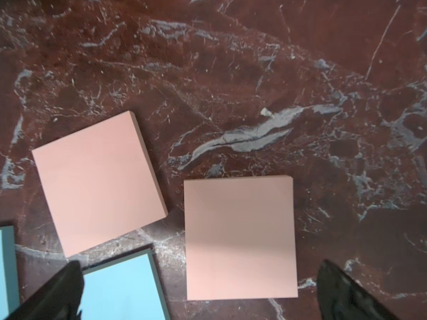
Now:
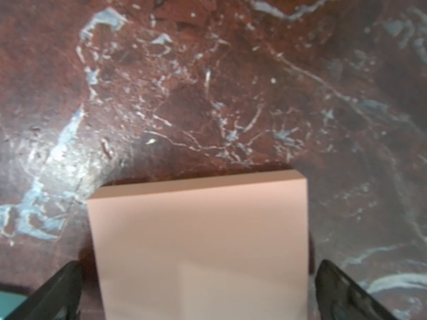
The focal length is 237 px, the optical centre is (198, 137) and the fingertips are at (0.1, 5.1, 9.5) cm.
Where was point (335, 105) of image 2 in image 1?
[134, 71]
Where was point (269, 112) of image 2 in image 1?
[105, 86]
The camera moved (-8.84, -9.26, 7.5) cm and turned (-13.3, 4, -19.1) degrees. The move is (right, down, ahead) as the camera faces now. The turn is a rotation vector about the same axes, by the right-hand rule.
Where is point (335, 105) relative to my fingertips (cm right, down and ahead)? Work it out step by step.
Same point in image 1: (134, 71)
Lens distortion: small
Without the rotation = (134, 71) rotated by (13.3, -4, 19.1) degrees = (146, -18)
Parallax in x = 146 − 335 = -189 px
Pixels from centre = 146 − 198 = -52 px
Depth = (focal length × move right − pixels from centre × move ahead) ÷ parallax = (237 × (-8.84) − (-52) × 7.5) ÷ (-189) = (-2095.08 − (-390)) ÷ (-189) = -1705.08 ÷ (-189) = 9.0 cm
Right of the camera = (x − centre x) × depth ÷ focal length = (335 − 198) × 9.0 ÷ 237 = 5.2 cm
Down from the camera = (y − centre y) × depth ÷ focal length = (105 − 137) × 9.0 ÷ 237 = -1.2 cm
From the fingertips = (right, down, depth) − fingertips = (5.2, -1.2, 9.0) − (0.1, 5.1, 9.5) = (5.1, -6.3, -0.5) cm
Would the fingertips close on that exact spot? no
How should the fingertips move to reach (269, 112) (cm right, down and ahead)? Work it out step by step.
Same point in image 1: (105, 86)
Lens distortion: small
Without the rotation = (105, 86) rotated by (13.3, -4, 19.1) degrees = (110, -13)
Parallax in x = 110 − 269 = -159 px
Pixels from centre = 110 − 198 = -88 px
Depth = (focal length × move right − pixels from centre × move ahead) ÷ parallax = (237 × (-8.84) − (-88) × 7.5) ÷ (-159) = (-2095.08 − (-660)) ÷ (-159) = -1435.08 ÷ (-159) = 9.0 cm
Right of the camera = (x − centre x) × depth ÷ focal length = (269 − 198) × 9.0 ÷ 237 = 2.7 cm
Down from the camera = (y − centre y) × depth ÷ focal length = (112 − 137) × 9.0 ÷ 237 = -0.9 cm
From the fingertips = (right, down, depth) − fingertips = (2.7, -0.9, 9.0) − (0.1, 5.1, 9.5) = (2.6, -6.0, -0.5) cm
Would the fingertips close on that exact spot? no
